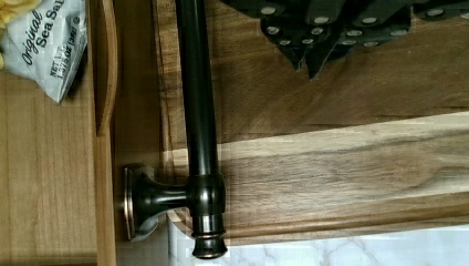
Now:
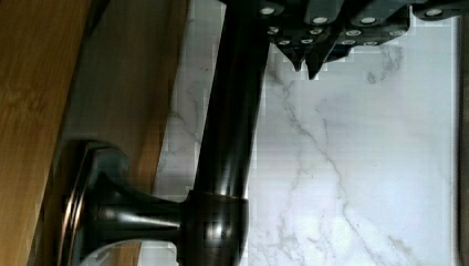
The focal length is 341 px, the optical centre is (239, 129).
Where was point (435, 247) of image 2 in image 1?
hidden
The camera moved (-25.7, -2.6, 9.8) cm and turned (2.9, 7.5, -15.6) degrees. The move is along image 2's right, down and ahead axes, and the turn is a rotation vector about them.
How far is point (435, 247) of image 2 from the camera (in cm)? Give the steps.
In image 1: hidden, so can't triangulate
Estimated depth ≈ 20.2 cm
